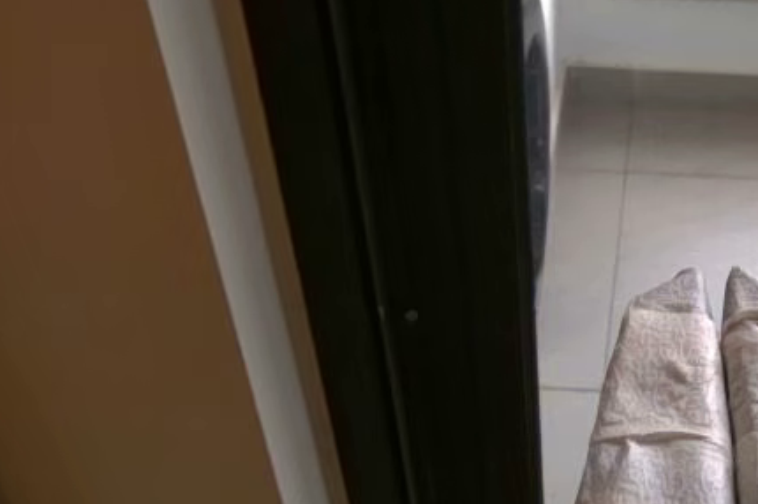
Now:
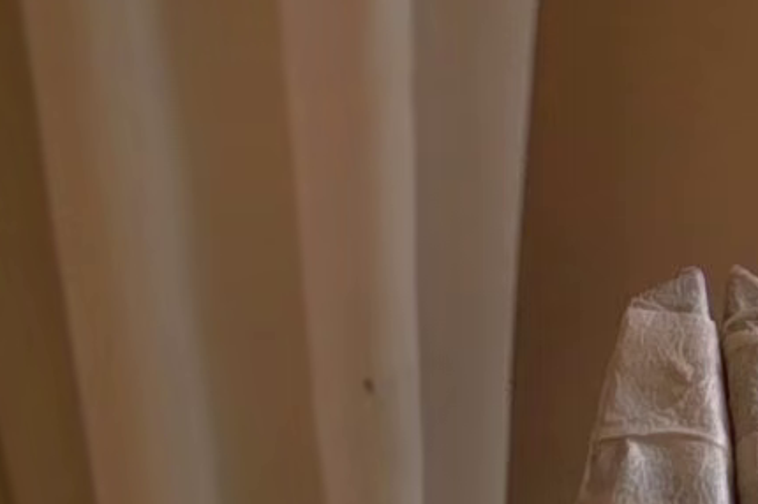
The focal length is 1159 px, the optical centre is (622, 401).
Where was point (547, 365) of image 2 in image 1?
out of view
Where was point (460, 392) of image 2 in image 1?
out of view
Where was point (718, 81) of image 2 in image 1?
out of view
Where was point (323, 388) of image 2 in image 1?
out of view
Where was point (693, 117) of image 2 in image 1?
out of view
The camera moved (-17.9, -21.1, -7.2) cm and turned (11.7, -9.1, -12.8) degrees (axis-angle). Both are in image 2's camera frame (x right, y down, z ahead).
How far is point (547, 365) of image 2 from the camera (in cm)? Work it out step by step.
Match in image 1: out of view, so can't triangulate
Depth ≈ 51.9 cm
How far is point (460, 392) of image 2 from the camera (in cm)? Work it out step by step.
Match in image 1: out of view, so can't triangulate
Depth ≈ 44.5 cm
